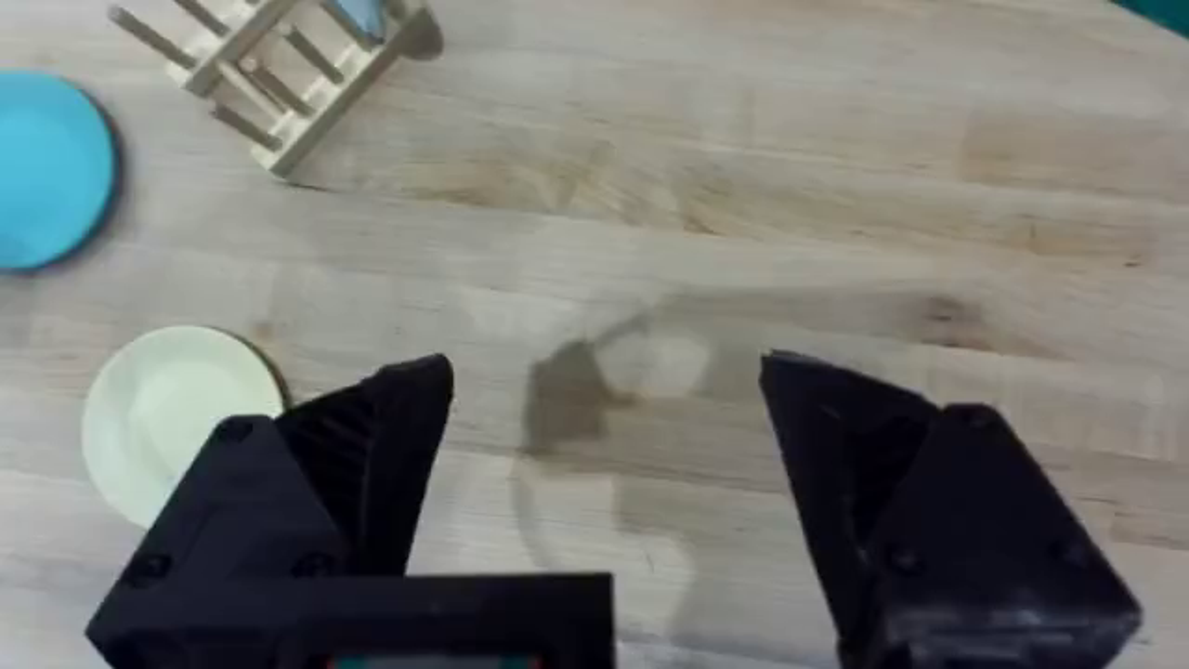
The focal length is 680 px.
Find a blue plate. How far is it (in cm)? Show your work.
Pixel: (56, 132)
Endpoints: (58, 78), (58, 257)
Size in pixels = 257 − 78 = 179 px
Actual size ≈ 10.3 cm
Depth = focal length × actual size / size in pixels = 680 × 10.3 / 179 = 39.1 cm
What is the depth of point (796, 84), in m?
0.377
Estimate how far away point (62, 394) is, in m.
0.387
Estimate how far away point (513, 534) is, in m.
0.372
